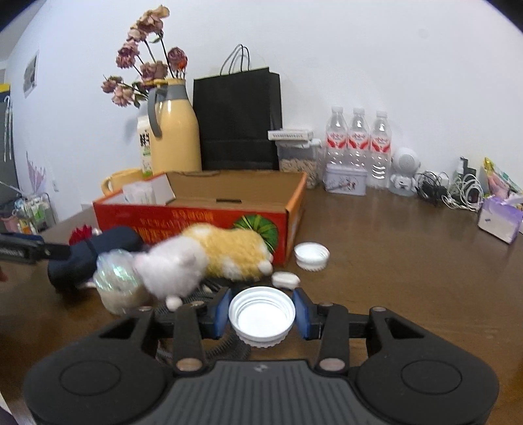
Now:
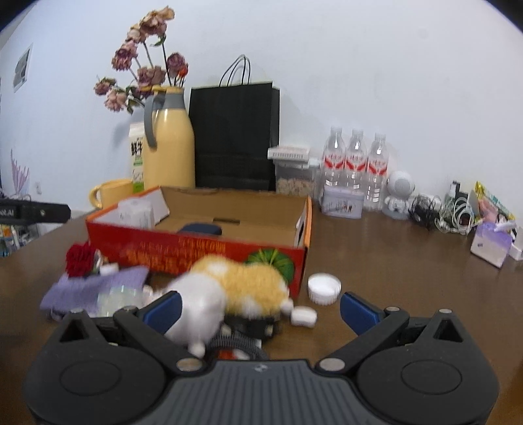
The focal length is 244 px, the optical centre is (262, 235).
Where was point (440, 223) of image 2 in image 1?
[448, 199]
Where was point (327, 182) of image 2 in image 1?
[331, 161]
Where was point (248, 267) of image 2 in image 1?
[231, 231]
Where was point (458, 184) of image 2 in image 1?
[465, 160]
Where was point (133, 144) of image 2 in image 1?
[141, 135]
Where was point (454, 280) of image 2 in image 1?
[457, 253]
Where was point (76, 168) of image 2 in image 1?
[90, 163]
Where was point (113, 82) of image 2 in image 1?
[119, 79]
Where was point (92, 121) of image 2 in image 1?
[103, 118]
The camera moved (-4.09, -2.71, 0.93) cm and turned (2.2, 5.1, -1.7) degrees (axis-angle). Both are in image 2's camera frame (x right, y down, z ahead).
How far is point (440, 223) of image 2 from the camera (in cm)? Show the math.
In image 1: (448, 199)
Lens distortion: too large to triangulate
Depth ≈ 55.1 cm
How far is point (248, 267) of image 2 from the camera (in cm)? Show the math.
In image 1: (231, 231)
Lens distortion: small
Corrected for the turn = (231, 231) rotated by (-2.2, -5.1, 1.7) degrees = (209, 239)
Disparity in x = 209 − 248 = -39 px
Pixels from centre = 209 − 262 = -53 px
Depth = (focal length × move right − pixels from centre × move ahead) ÷ disparity = (244 × (-4.09) − (-53) × 0.93) ÷ (-39) = (-997.96 − (-49.29)) ÷ (-39) = -948.67 ÷ (-39) = 24.3 cm
